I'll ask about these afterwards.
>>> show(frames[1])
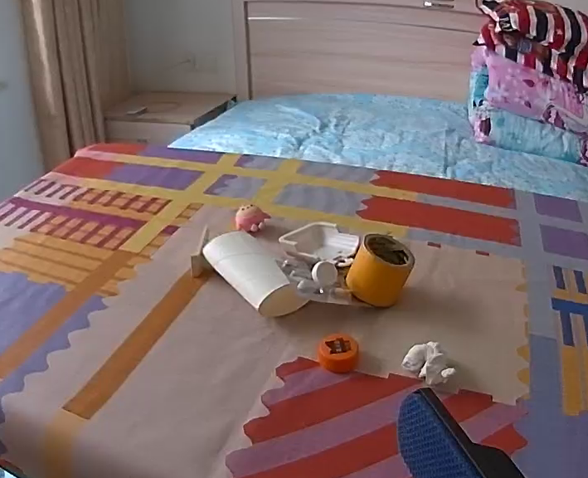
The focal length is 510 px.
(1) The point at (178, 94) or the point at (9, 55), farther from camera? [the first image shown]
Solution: the point at (178, 94)
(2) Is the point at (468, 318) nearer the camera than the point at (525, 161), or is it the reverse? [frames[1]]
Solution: the point at (468, 318)
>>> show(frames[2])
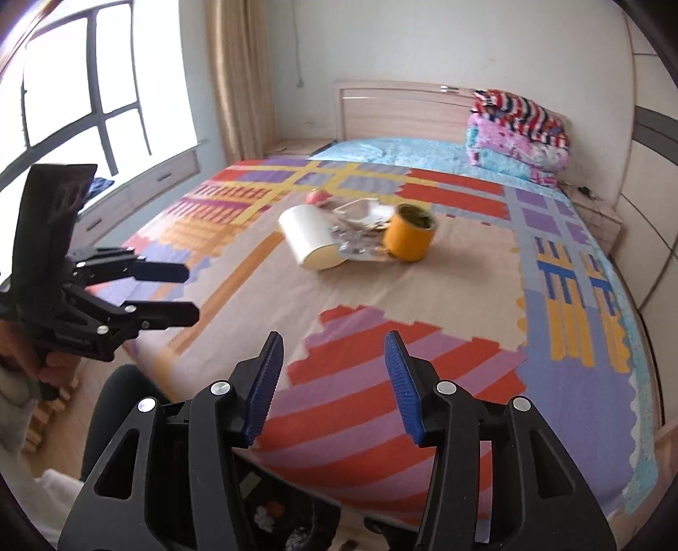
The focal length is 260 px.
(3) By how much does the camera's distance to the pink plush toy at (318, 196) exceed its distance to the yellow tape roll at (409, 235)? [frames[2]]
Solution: ~0.11 m
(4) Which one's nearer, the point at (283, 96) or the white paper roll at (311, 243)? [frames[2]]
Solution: the white paper roll at (311, 243)
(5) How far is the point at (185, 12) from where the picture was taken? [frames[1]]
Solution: ~1.90 m
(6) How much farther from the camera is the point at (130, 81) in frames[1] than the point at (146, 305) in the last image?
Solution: 1.94 m
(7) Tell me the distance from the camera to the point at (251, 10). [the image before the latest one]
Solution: ~1.85 m
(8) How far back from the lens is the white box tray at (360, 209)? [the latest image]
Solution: ~0.30 m
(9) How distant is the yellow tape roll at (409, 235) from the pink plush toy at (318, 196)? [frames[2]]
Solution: ~0.15 m
